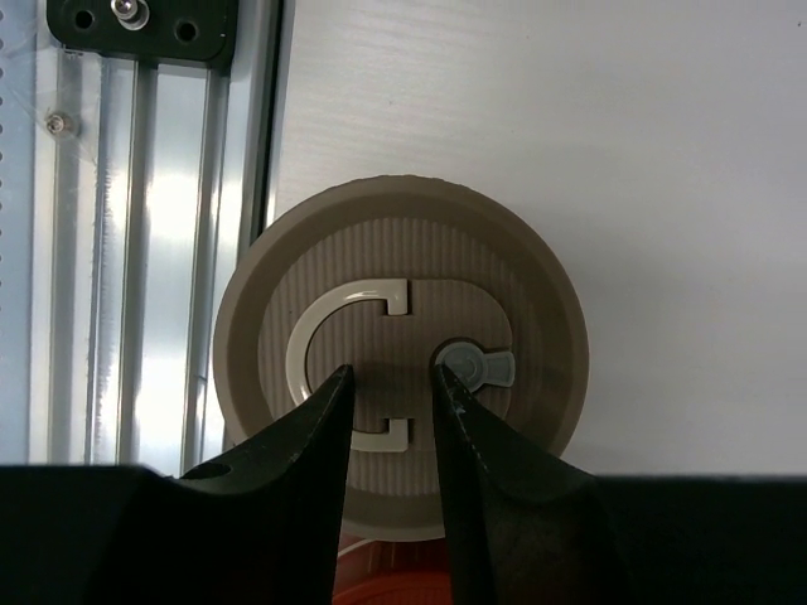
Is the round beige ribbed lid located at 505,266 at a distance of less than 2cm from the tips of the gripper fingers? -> no
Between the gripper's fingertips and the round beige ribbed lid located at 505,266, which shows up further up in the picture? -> the round beige ribbed lid located at 505,266
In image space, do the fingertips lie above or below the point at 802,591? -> above
